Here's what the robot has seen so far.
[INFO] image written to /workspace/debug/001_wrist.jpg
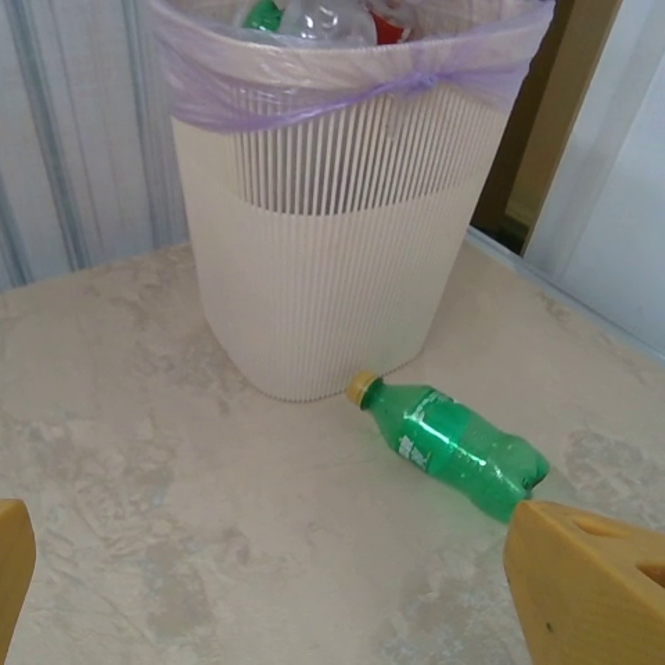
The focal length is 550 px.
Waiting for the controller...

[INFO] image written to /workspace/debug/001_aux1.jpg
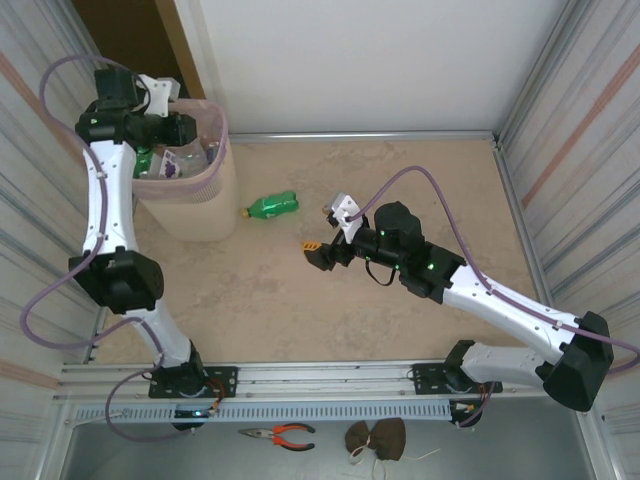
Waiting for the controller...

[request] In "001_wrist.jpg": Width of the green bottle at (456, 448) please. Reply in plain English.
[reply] The width across the green bottle at (456, 448) works out to 5.7 cm.
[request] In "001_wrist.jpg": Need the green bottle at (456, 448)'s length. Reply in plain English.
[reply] Based on the photo, the length of the green bottle at (456, 448) is estimated at 15.5 cm.
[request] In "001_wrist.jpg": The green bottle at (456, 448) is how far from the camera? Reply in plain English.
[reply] The green bottle at (456, 448) has a depth from the camera of 40.4 cm.
